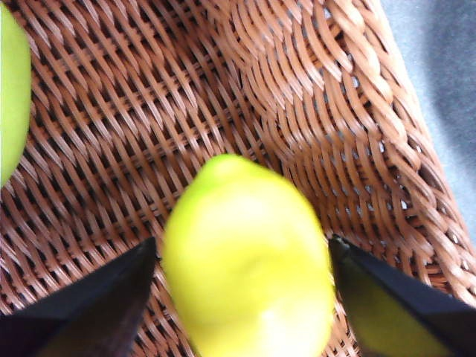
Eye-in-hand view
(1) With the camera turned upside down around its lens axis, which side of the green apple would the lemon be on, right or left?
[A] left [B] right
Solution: [A] left
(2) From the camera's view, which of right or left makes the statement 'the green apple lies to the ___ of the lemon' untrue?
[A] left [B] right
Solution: [B] right
